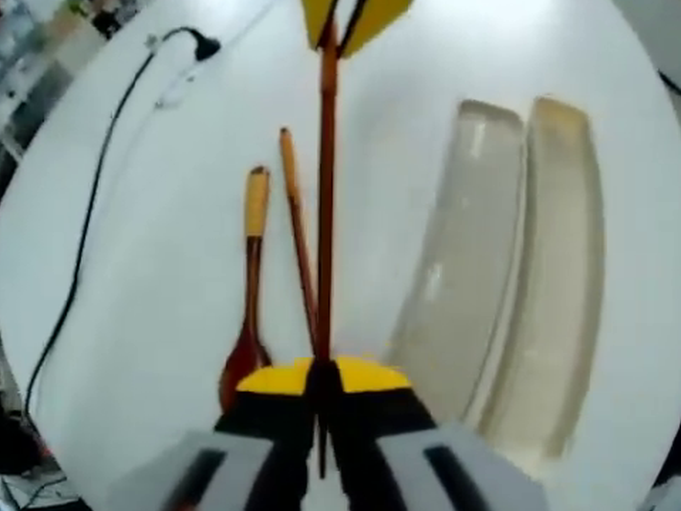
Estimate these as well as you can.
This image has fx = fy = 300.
How far from the chopsticks near x=326, y=175 is pixel x=125, y=426?
[A] 242 millimetres
[B] 57 millimetres
[C] 117 millimetres
[D] 500 millimetres
A
I'd like to know the distance between pixel x=138, y=123 and pixel x=455, y=275.
[A] 357 millimetres
[B] 251 millimetres
A
Work out how far pixel x=97, y=322 is from pixel x=401, y=181.
[A] 430 millimetres
[B] 276 millimetres
B
camera to the chopsticks near x=326, y=175 distance pls
[A] 130 millimetres
[B] 257 millimetres
[C] 508 millimetres
[D] 1002 millimetres
A
As seen in the photo, which lies farther from the camera: pixel x=138, y=123 or pixel x=277, y=211?
[A] pixel x=138, y=123
[B] pixel x=277, y=211
A
Estimate the camera's range to pixel x=97, y=322.
[A] 95 millimetres
[B] 47 millimetres
[C] 395 millimetres
[D] 194 millimetres
D
How far from the camera would you say pixel x=455, y=275 is?
[A] 160 millimetres
[B] 75 millimetres
A
